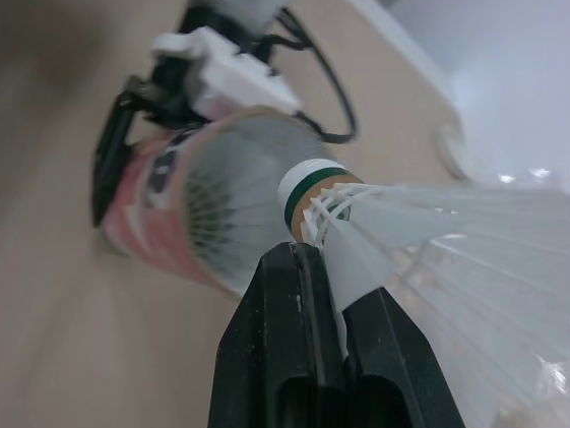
pixel (129, 293) compared to pixel (367, 313), nearer: Pixel (367, 313)
sensor-to-pixel (255, 220) distance: 159 millimetres
pixel (243, 180) distance to camera: 160 millimetres
depth of pixel (195, 42): 207 millimetres
pixel (312, 224) distance from lens: 96 millimetres
